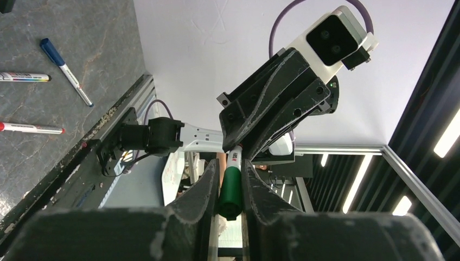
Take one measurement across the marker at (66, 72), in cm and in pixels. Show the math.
Actual size ≈ 13.7 cm
Opposite edges: (42, 39), (91, 106)
Apparent size = √((91 − 42)² + (106 − 39)²) = 83 px
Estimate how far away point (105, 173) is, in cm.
49.8
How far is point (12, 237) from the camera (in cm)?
30.0
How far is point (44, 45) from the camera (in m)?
0.33
